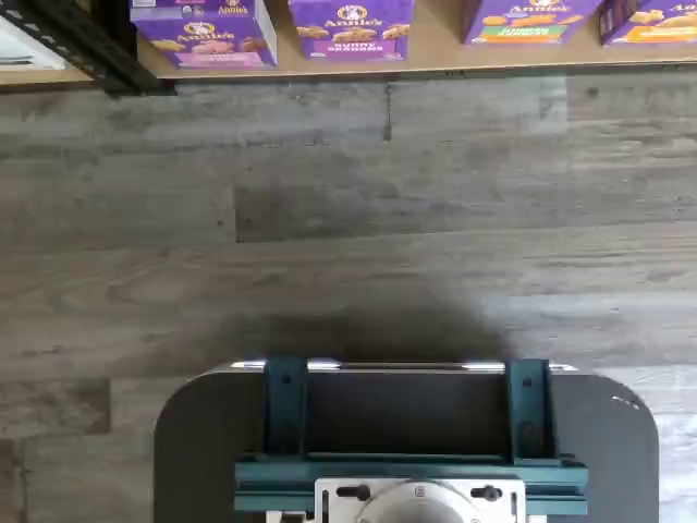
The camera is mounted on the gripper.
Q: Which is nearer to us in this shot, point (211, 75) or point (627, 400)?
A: Point (627, 400).
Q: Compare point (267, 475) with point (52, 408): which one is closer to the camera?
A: Point (267, 475).
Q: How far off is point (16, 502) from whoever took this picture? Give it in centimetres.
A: About 99.0 cm.
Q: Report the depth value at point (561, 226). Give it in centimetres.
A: About 97.9 cm.
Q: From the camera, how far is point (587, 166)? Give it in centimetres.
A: About 97.9 cm.
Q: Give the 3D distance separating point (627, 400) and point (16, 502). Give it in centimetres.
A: About 87.6 cm.
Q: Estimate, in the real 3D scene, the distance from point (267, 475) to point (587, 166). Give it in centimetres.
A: About 66.7 cm.
